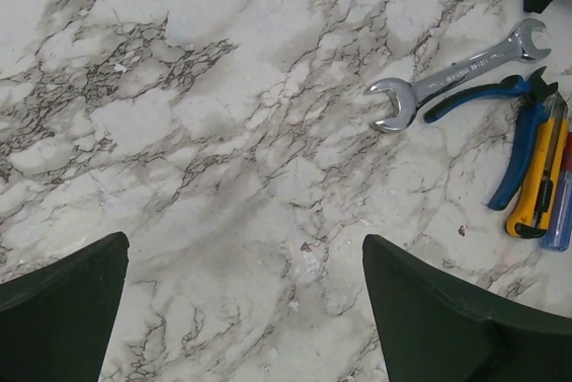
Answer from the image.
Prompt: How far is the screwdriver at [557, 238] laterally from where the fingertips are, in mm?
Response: right: 283

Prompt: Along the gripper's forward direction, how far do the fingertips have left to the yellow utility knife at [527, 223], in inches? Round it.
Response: 5

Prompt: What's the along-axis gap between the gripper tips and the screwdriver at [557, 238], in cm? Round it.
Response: 12

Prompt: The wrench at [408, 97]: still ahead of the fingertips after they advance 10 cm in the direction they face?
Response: Yep.

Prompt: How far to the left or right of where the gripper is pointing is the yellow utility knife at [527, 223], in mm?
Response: right: 250

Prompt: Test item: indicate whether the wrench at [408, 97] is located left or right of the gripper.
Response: right

